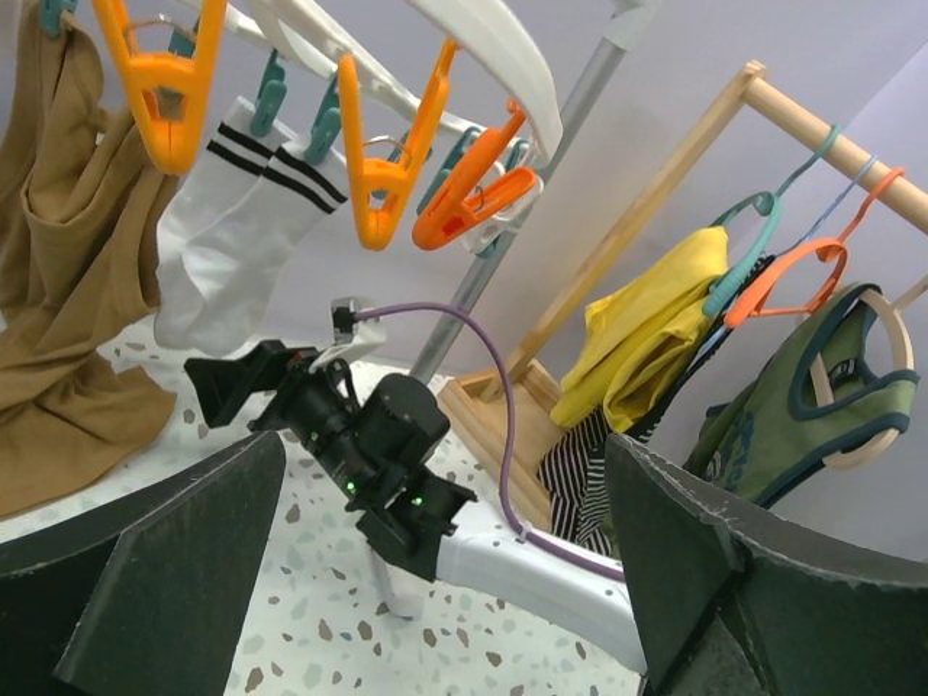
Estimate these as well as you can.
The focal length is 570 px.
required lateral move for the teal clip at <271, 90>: Left.
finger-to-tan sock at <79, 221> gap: 44 cm.
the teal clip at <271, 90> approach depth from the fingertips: 34 cm.
